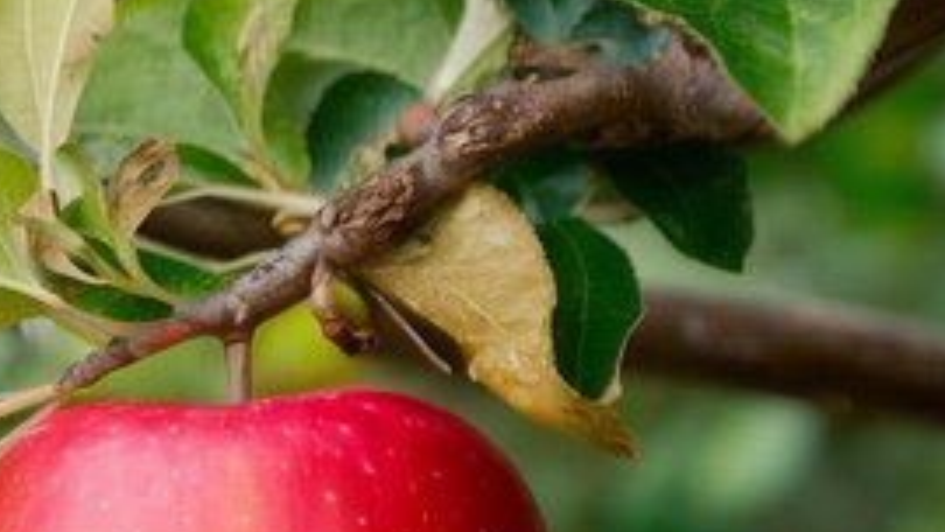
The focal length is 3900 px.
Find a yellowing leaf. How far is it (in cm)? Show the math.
Pixel: (495, 309)
Endpoints: (428, 225), (617, 453)
Size in pixels = √((617 − 428)² + (453 − 225)²) = 296 px
Physical size ≈ 3.6 cm
Distance from the camera = focal length × physical size ÷ size in pixels = 3900 × 3.6 ÷ 296 = 47.4 cm
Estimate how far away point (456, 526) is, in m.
0.495
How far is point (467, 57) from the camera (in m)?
0.555
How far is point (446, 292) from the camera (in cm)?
47.5
